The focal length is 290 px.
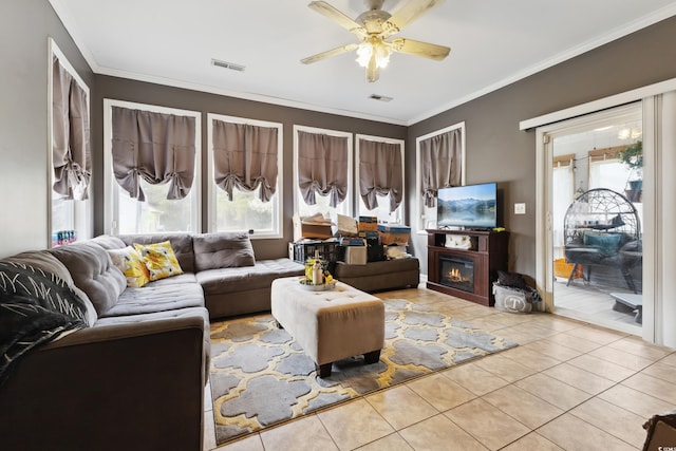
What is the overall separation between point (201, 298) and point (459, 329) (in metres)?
2.41

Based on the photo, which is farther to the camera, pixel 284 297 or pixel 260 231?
pixel 260 231

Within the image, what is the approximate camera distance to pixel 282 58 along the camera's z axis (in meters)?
3.24

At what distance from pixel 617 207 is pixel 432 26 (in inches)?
98.2

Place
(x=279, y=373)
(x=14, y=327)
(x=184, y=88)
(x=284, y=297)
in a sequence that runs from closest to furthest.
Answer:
1. (x=14, y=327)
2. (x=279, y=373)
3. (x=284, y=297)
4. (x=184, y=88)

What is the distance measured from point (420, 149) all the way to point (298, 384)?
4442 millimetres

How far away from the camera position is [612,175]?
9.46ft

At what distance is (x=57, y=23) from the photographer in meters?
2.43

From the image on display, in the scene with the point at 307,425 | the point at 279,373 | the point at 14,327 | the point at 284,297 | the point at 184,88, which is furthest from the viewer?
the point at 184,88

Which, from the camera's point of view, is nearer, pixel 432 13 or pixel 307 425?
pixel 307 425

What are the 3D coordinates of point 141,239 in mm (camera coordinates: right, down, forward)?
(-2279, 159, 3363)

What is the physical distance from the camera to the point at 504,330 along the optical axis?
2.84 metres

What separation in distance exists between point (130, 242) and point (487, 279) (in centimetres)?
425

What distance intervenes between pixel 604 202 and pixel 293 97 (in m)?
4.03

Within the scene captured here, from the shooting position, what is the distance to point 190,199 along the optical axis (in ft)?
13.0

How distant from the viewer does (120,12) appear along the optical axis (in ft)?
8.19

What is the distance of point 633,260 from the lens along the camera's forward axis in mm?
2754

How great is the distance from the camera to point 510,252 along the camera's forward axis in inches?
148

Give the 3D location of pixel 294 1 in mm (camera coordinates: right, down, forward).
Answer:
(-355, -1816, 2357)

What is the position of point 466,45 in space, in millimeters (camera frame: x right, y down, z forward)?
(1319, -1846, 2988)

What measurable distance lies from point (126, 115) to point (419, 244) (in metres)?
4.73

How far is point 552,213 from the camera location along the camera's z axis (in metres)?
3.37

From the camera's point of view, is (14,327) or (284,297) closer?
(14,327)
